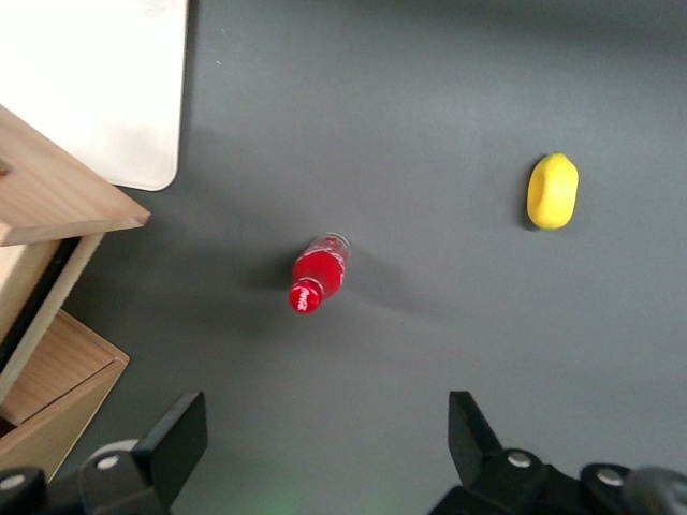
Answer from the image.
Question: For someone facing the lens head-on, which arm, left or right, would have to reach across their body to touch the lemon?
Answer: Right.

Question: In a left-to-right scan of the image, is the lemon met after or before the midpoint?
Answer: After.

